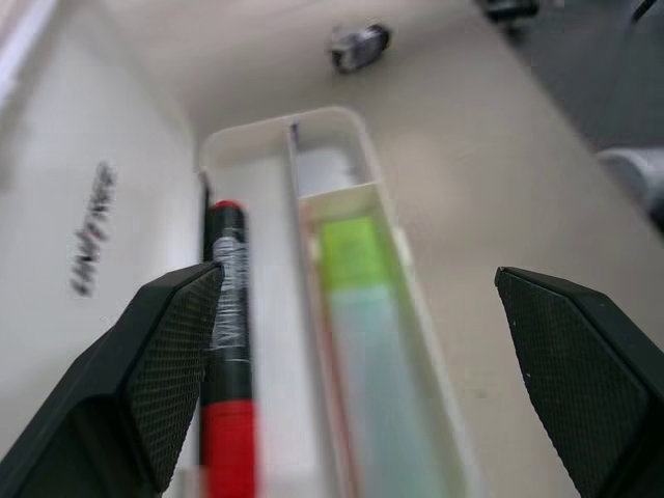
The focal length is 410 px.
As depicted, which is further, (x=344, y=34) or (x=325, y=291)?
(x=344, y=34)

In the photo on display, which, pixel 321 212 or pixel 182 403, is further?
pixel 321 212

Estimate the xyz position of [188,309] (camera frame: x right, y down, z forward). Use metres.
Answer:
(-0.028, 0.011, 0.079)

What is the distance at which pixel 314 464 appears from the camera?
13.6 centimetres

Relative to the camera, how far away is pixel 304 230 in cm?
18.3

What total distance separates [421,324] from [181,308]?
0.100m

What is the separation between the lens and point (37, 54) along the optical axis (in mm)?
112

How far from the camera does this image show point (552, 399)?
7.8 centimetres

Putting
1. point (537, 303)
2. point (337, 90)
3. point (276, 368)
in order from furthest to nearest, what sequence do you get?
point (337, 90) > point (276, 368) > point (537, 303)

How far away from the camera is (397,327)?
0.159m

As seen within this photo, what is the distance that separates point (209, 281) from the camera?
0.092 metres

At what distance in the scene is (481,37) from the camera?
0.266 m

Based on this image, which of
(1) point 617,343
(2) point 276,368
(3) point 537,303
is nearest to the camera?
(1) point 617,343

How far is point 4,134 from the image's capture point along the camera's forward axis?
0.095 meters

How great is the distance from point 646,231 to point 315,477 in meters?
0.165

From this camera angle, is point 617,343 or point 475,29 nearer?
point 617,343

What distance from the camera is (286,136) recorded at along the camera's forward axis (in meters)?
0.220

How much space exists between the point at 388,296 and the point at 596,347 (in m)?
0.101

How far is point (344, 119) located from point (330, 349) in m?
0.133

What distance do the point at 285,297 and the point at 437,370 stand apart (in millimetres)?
68

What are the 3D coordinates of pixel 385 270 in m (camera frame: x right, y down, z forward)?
(0.022, 0.008, 0.172)

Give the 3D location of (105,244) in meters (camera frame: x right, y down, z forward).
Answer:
(-0.069, -0.002, 0.124)

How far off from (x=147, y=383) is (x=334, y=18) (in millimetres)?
317
